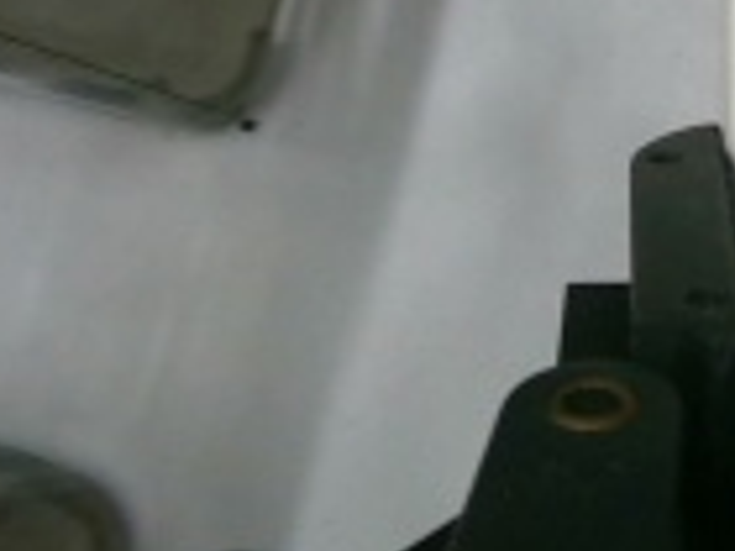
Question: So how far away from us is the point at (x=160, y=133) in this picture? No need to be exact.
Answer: 17 centimetres.

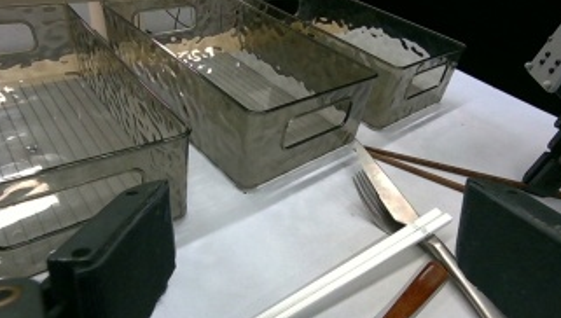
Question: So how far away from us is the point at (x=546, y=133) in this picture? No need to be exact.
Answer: 48 centimetres.

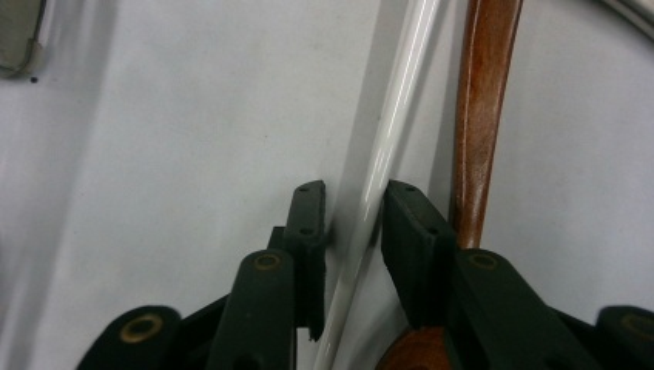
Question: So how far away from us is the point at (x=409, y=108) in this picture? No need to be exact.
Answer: 11 centimetres.

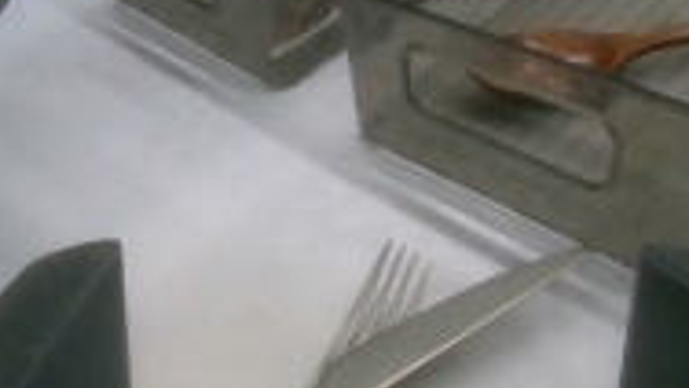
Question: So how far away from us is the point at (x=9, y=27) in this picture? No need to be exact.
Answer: 45 centimetres.

